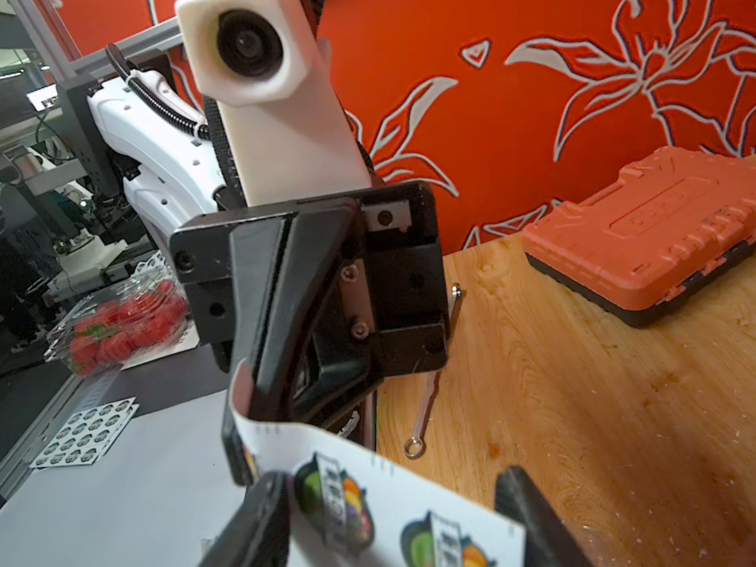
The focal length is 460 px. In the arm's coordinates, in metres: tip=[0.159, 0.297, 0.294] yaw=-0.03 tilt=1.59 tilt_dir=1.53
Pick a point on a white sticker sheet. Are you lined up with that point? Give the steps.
White sticker sheet: pixel (405, 559)
Spot straight below the gripper: below the picture
Gap right in the picture ~ 0.003 m
Gap up in the picture ~ -0.016 m (as if seen from straight overhead; perspective puts the point's pixel above the landing spot)
Picture right, in the arm's axes = (cos(yaw), sin(yaw)) = (cos(-0.03), sin(-0.03)) = (1.000, -0.030)
Picture up, in the arm's axes = (-sin(yaw), cos(yaw)) = (0.030, 1.000)
Move = gap right * picture right + gap up * picture up = 0.003 * (1.000, -0.030) + (-0.016) * (0.030, 1.000) = (0.003, -0.016) m
Goal = tip + move = (0.159, 0.297) + (0.003, -0.016) = (0.162, 0.281) m
Distance to move = sqrt(0.003**2 + (-0.016)**2) = 0.016 m
Lined up (within 0.02 m)? 0.016 < 0.02, so yes
